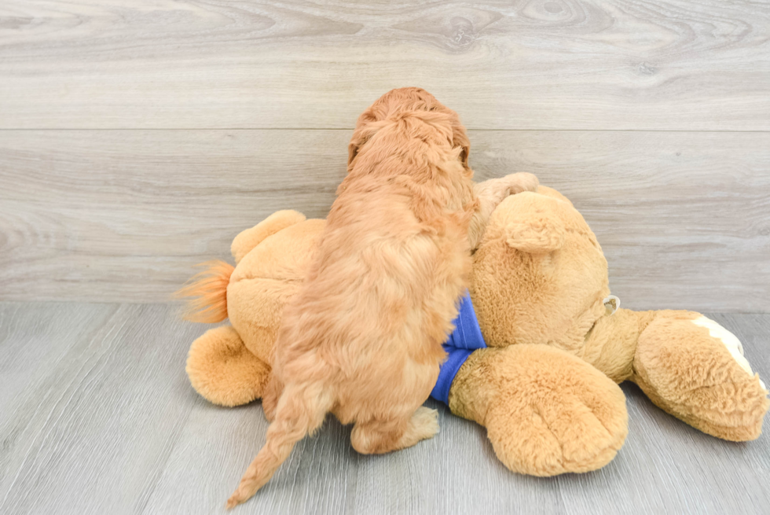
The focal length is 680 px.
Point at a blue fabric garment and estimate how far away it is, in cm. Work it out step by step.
Position in the image: (458, 347)
Endpoints: (440, 400), (470, 294)
Apparent size = sqrt((470 - 440)**2 + (400 - 294)**2) = 110 px
Physical size ~ 9.6 cm
Depth = focal length * physical size / apparent size = 680 * 9.6 / 110 = 59.3 cm
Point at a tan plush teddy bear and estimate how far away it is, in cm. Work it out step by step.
Position in the image: (520, 336)
Endpoints: (186, 288), (764, 387)
Apparent size = sqrt((764 - 186)**2 + (387 - 288)**2) = 586 px
Physical size ~ 49.5 cm
Depth = focal length * physical size / apparent size = 680 * 49.5 / 586 = 57.4 cm
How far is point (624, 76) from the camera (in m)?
0.666
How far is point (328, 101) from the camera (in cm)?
69.0
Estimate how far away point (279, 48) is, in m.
0.677
